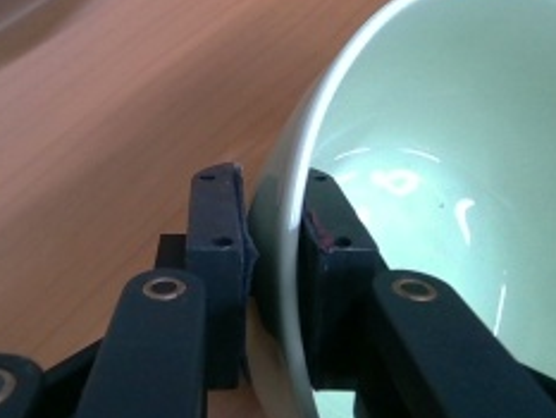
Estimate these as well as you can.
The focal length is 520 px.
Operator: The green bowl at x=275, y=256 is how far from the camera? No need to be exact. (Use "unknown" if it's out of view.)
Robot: 0.08 m
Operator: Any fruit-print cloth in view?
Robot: no
